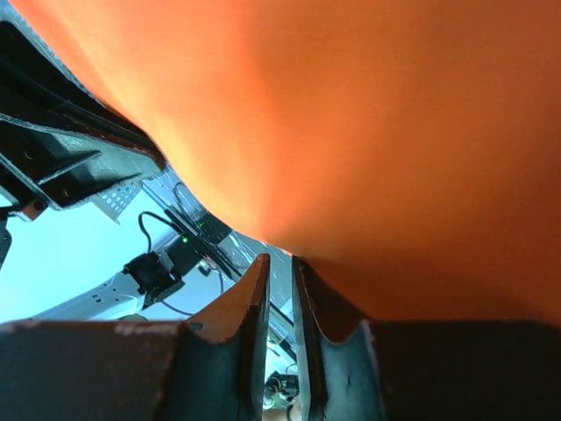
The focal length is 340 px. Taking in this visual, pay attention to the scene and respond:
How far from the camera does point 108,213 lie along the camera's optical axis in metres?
0.573

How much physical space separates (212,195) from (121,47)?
2.96 inches

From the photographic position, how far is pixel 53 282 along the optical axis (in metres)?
0.804

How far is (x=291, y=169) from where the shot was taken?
130 mm

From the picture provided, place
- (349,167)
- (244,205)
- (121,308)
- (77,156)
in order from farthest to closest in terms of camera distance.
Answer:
(121,308)
(77,156)
(244,205)
(349,167)

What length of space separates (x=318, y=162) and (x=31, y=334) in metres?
0.102

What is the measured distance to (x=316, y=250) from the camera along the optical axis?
5.50 inches

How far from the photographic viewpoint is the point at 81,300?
51.8 cm

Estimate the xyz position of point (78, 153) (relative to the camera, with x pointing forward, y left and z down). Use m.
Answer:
(0.202, 0.122, -0.036)

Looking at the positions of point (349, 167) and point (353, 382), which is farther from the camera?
point (349, 167)

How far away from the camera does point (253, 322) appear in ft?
0.263

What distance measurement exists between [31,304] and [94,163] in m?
0.794

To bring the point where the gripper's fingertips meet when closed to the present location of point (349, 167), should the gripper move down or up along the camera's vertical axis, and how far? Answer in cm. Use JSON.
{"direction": "up", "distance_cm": 3.6}

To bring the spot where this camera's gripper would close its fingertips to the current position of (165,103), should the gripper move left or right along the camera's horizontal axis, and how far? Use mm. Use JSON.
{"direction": "left", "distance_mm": 50}

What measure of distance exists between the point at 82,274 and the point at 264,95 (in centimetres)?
89.3

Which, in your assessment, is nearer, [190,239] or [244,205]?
[244,205]

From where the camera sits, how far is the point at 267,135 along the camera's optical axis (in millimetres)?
127

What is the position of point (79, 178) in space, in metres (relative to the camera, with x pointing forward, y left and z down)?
(0.218, 0.131, -0.023)

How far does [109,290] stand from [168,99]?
19.51 inches

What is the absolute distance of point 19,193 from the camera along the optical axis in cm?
21.3

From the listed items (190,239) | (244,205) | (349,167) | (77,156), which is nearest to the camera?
(349,167)

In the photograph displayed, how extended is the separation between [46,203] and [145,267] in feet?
1.333

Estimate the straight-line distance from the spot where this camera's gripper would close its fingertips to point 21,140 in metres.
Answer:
0.173

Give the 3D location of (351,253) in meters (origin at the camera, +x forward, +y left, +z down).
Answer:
(0.131, -0.026, 0.015)

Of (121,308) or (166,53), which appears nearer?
(166,53)

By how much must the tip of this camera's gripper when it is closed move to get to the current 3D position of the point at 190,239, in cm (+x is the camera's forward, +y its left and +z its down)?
(50.2, 17.5, 2.7)

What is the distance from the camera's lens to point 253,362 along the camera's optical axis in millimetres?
75
